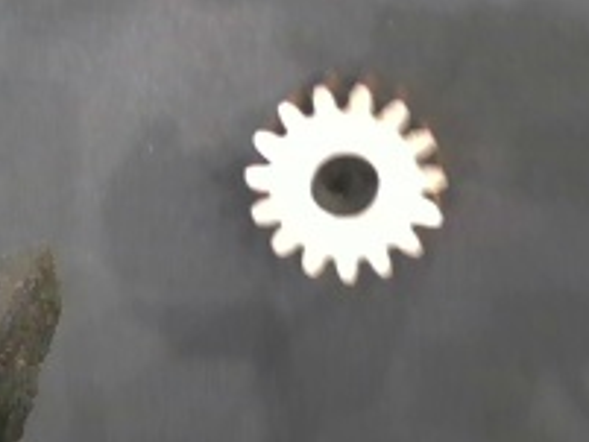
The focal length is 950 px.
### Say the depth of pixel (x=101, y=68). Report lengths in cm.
roughly 22.8 cm

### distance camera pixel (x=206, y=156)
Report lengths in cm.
roughly 23.2 cm

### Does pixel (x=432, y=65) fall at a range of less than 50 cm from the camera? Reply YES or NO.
YES

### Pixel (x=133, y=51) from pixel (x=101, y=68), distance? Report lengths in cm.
roughly 0.9 cm

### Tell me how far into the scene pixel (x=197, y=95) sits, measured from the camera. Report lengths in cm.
roughly 22.8 cm

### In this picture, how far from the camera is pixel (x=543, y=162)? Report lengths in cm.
roughly 22.3 cm

